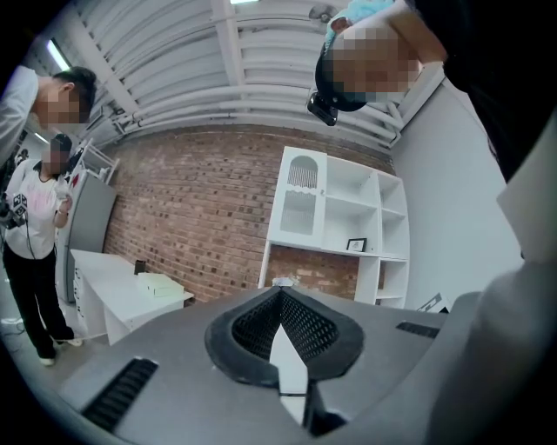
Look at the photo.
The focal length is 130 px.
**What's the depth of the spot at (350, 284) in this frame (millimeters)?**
917 millimeters

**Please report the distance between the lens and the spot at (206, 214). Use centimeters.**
101.8 centimeters

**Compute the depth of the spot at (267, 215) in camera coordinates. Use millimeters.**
1035 millimeters

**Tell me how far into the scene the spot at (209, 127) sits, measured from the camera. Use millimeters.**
1275 millimeters

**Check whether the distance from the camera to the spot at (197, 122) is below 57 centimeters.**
No

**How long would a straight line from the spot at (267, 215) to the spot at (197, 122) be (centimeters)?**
156.0 centimeters

